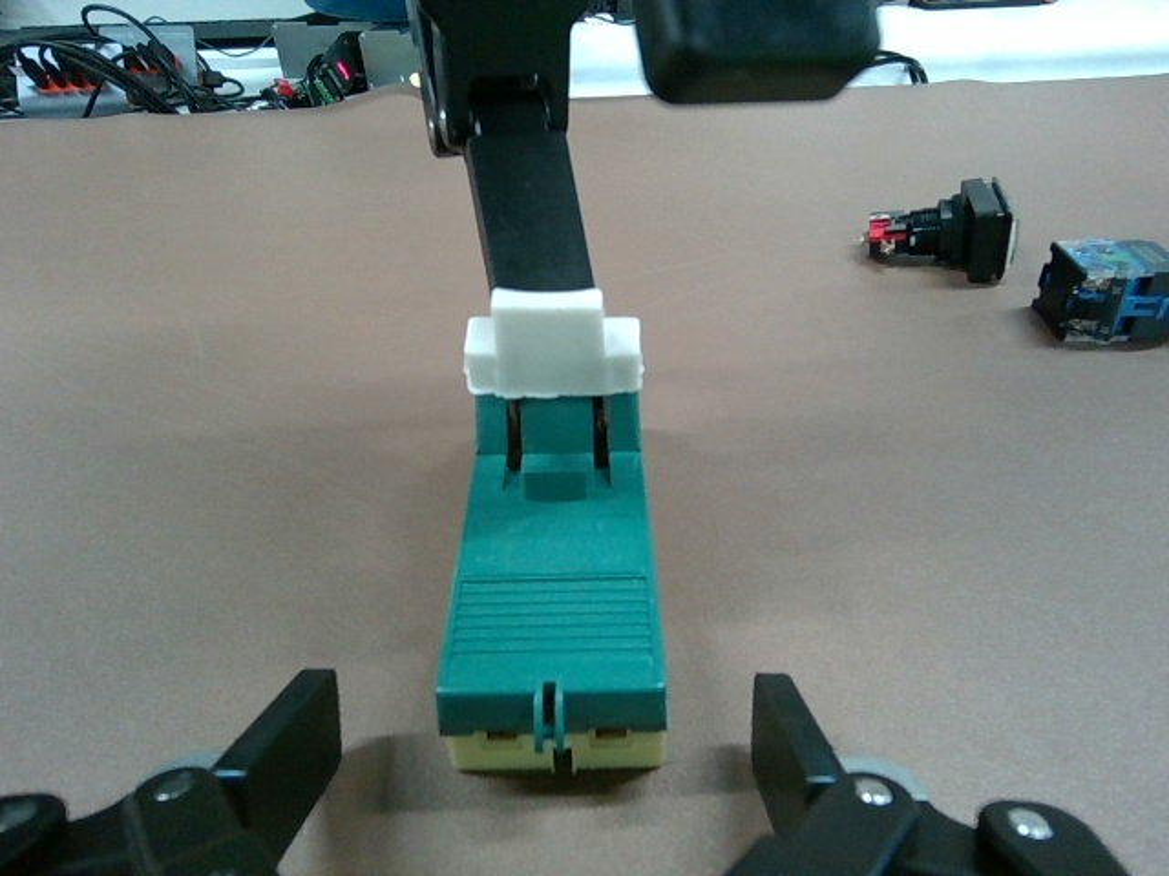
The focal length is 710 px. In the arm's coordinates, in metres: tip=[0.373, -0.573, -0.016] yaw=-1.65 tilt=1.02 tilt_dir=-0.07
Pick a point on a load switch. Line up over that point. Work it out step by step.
Load switch: at (547, 612)
Spot straight below the gripper: (545, 713)
Gap right in the image ≈ 0.002 m
Gap up in the image ≈ -0.001 m
Image right, in the arm's axes = (cos(yaw), sin(yaw)) = (cos(-1.65), sin(-1.65)) = (-0.079, -0.997)
Image up, in the arm's axes = (-sin(yaw), cos(yaw)) = (0.997, -0.079)
Move = gap right * image right + gap up * image up = 0.002 * (-0.079, -0.997) + (-0.001) * (0.997, -0.079) = (-0.001, -0.002) m
Goal = tip + move = (0.373, -0.573) + (-0.001, -0.002) = (0.372, -0.575) m
Length of the move = sqrt((-0.001)^2 + (-0.002)^2) = 0.002 m
Lined up already (within 0.02 m)? 0.002 < 0.02, so yes
